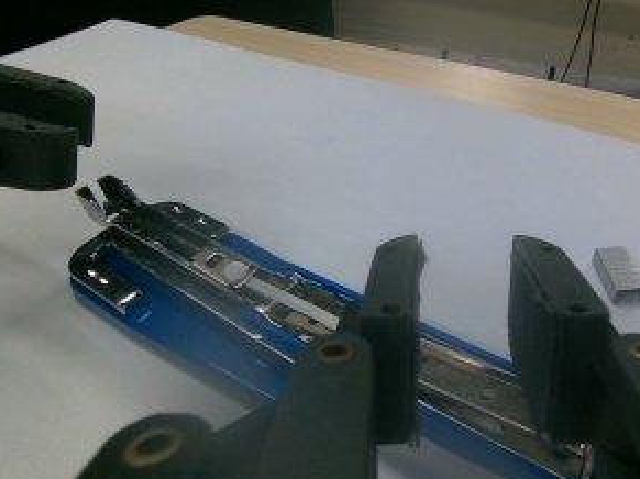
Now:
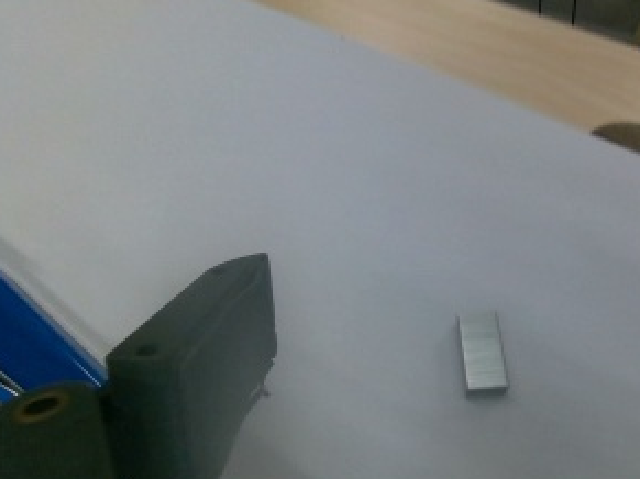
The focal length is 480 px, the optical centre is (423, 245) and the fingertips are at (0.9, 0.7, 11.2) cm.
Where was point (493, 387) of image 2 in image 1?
[637, 288]
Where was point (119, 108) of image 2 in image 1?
[297, 145]
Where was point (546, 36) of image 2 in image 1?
[599, 100]
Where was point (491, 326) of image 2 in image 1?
[622, 254]
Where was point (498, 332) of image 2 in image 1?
[628, 258]
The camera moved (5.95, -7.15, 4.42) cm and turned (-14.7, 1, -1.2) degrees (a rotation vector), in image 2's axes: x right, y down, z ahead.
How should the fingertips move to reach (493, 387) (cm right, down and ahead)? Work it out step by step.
Same point in image 1: (637, 288)
Lens distortion: small
Without the rotation = (637, 288) rotated by (14.7, -1, 1.2) degrees = (629, 169)
Shift in y = 169 - 387 = -218 px
Pixels from centre = 169 - 245 = -76 px
Depth = (focal length · move down - pixels from centre · move ahead) / shift = (480 · (-7.15) - (-76) · 4.42) / (-218) = (-3432 - (-335.92)) / (-218) = -3096.08 / (-218) = 14.2 cm
Right of the camera = (x - centre x) · depth / focal length = (493 - 423) · 14.2 / 480 = 2.1 cm
Down from the camera = (y - centre y) · depth / focal length = (387 - 245) · 14.2 / 480 = 4.2 cm
From the fingertips = (right, down, depth) - fingertips = (2.1, 4.2, 14.2) - (0.9, 0.7, 11.2) = (1.2, 3.5, 3.0) cm
Would the fingertips close on that exact spot? no
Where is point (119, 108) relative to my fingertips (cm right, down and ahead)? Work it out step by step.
Same point in image 1: (297, 145)
Lens distortion: small
Without the rotation = (297, 145) rotated by (14.7, -1, 1.2) degrees = (279, 2)
Shift in x = 279 - 119 = 160 px
Pixels from centre = 279 - 423 = -144 px
Depth = (focal length · move right - pixels from centre · move ahead) / shift = (480 · 5.95 - (-144) · 4.42) / 160 = (2856 - (-636.48)) / 160 = 3492.48 / 160 = 21.8 cm
Right of the camera = (x - centre x) · depth / focal length = (119 - 423) · 21.8 / 480 = -13.8 cm
Down from the camera = (y - centre y) · depth / focal length = (108 - 245) · 21.8 / 480 = -6.2 cm
From the fingertips = (right, down, depth) - fingertips = (-13.8, -6.2, 21.8) - (0.9, 0.7, 11.2) = (-14.7, -6.9, 10.6) cm
Would the fingertips close on that exact spot? no
